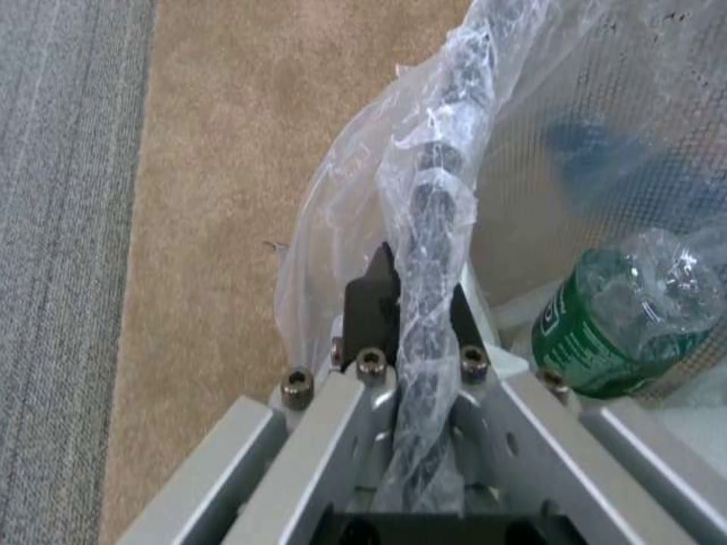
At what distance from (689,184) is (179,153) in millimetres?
513

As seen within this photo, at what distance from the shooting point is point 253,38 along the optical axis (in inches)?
21.95

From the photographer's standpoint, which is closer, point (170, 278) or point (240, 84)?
point (170, 278)

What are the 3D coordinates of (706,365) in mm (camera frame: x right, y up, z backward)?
(171, -35, -182)

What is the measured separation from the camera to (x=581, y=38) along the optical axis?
5.83 inches

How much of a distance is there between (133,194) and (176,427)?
0.798 ft

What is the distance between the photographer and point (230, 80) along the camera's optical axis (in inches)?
20.78

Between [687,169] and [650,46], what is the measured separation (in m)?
0.053

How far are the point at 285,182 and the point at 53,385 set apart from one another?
0.300 metres

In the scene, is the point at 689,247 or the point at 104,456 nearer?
the point at 689,247

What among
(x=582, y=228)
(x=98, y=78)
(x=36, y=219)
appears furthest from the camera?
(x=98, y=78)

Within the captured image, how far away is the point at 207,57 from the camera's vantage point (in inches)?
21.56

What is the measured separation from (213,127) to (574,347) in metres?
0.473

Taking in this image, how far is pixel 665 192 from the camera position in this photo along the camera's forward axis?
0.180 m

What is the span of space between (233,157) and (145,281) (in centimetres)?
15.6

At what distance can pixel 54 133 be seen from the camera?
51.3 cm

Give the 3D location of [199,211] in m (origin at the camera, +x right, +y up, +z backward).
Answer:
(-0.201, 0.057, -0.453)

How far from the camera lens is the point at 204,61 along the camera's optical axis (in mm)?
544

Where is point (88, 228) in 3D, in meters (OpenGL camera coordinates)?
(-0.340, 0.041, -0.454)

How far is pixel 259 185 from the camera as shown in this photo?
46.3cm

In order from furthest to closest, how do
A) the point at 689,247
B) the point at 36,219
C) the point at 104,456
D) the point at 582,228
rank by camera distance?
the point at 36,219 > the point at 104,456 > the point at 582,228 > the point at 689,247

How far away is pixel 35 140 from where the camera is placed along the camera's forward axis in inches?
20.08

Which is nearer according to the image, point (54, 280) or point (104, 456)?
point (104, 456)
